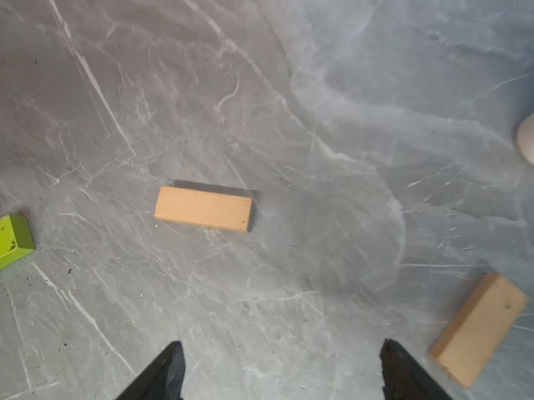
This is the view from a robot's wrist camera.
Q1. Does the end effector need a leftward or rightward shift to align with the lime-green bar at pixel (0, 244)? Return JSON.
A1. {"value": "left"}

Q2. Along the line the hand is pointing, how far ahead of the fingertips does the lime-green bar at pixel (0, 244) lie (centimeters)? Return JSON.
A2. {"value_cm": 11.0}

